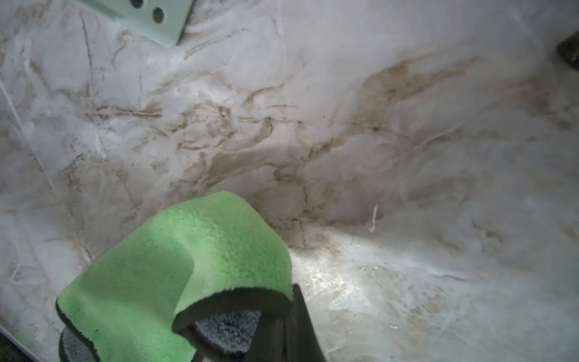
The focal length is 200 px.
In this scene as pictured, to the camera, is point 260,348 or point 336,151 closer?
point 260,348

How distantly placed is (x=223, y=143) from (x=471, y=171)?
155 mm

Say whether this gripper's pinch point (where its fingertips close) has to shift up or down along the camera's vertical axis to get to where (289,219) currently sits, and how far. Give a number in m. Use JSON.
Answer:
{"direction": "up", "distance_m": 0.025}

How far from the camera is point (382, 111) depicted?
119 millimetres

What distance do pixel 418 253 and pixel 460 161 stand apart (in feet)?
0.178

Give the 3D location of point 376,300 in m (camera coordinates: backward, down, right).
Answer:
(-0.131, 0.073, 0.059)

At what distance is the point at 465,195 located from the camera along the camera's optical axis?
111 mm

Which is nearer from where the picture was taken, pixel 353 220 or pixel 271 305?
pixel 271 305

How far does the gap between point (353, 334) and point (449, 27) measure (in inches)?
7.09

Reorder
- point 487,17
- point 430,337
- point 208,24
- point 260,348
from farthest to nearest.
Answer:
point 208,24 > point 430,337 > point 487,17 > point 260,348

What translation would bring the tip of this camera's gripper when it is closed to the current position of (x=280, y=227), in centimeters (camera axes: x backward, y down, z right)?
(-5.1, -1.9, -0.4)

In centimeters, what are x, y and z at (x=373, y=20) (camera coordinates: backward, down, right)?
(-11.6, -8.5, 5.1)

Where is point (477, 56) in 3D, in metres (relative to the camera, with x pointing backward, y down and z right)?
(-0.104, -0.059, 0.099)

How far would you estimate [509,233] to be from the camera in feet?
0.352

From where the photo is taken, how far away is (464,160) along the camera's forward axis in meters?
0.110

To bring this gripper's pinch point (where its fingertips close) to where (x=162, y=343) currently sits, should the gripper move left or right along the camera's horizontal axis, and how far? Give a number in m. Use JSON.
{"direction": "left", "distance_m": 0.098}

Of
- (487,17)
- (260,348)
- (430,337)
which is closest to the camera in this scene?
(260,348)

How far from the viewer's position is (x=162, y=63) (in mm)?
162

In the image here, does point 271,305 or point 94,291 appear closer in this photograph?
point 271,305

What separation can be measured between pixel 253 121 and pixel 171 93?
0.249 feet

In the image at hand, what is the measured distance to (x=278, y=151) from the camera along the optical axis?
0.141m

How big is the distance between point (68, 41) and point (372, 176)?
0.959 ft

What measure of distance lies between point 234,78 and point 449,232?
0.164 meters

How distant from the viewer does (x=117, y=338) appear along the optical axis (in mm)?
168

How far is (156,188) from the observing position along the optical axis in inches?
6.96

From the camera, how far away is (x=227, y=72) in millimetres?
146

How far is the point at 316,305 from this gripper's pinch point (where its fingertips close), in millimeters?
62
